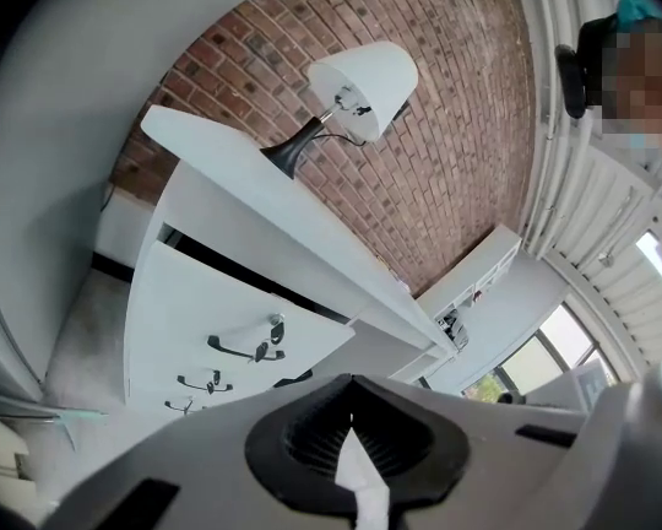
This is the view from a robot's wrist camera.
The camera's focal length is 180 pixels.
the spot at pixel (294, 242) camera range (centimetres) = 20.5
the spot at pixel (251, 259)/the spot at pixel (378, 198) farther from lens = spot at pixel (378, 198)
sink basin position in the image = no sink basin visible
